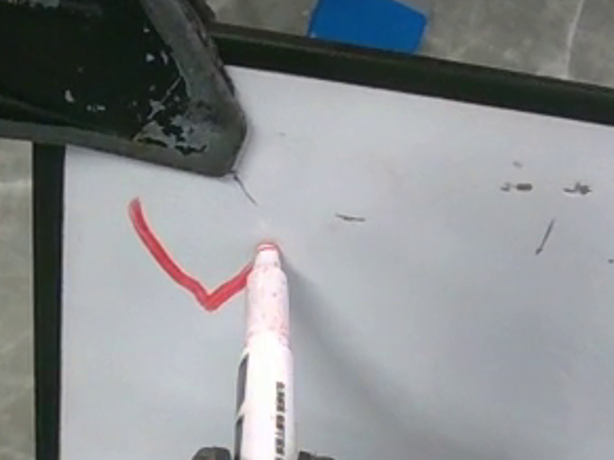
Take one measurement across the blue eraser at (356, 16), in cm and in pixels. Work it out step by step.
True size ≈ 4.3 cm
Endpoints: (317, 3), (421, 38)
Apparent size = √((421 - 317)² + (38 - 3)²) = 110 px
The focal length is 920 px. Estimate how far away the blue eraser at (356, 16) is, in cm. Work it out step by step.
Distance = focal length · true size / apparent size = 920 · 4.3 / 110 = 36.0 cm
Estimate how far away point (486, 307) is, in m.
0.20
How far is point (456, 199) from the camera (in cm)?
18.7
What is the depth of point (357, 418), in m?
0.22
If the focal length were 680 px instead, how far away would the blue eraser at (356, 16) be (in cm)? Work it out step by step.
Distance = focal length · true size / apparent size = 680 · 4.3 / 110 = 26.6 cm
